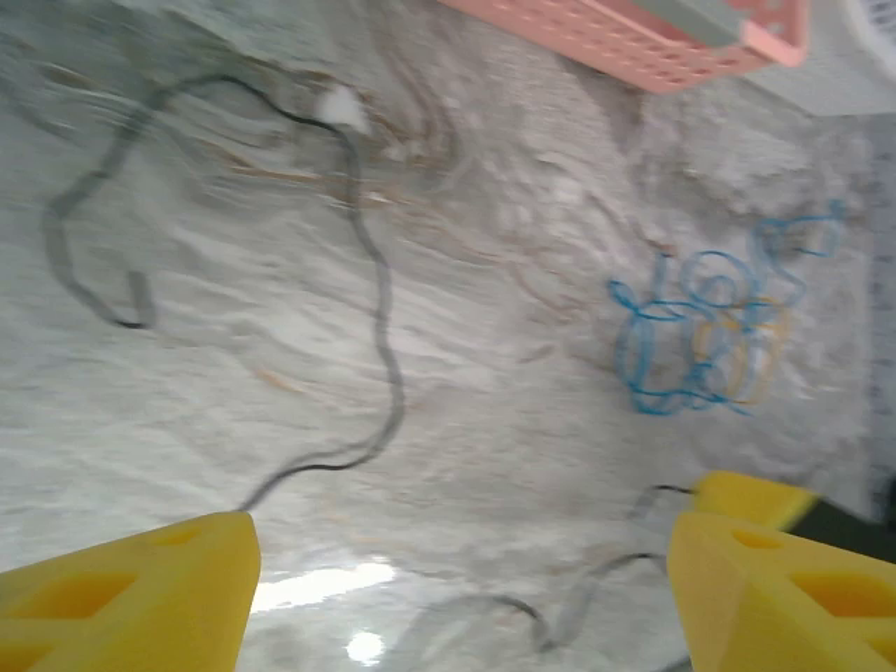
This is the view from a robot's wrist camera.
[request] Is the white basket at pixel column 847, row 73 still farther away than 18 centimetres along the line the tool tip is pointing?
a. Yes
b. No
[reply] a
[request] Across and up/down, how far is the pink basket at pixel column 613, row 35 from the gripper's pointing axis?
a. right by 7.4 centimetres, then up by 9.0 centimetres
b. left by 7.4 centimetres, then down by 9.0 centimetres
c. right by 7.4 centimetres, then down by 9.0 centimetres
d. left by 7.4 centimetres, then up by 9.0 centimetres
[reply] a
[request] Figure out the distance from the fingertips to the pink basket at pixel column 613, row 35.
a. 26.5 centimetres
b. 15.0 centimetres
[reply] a
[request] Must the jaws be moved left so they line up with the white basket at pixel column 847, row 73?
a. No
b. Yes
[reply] a
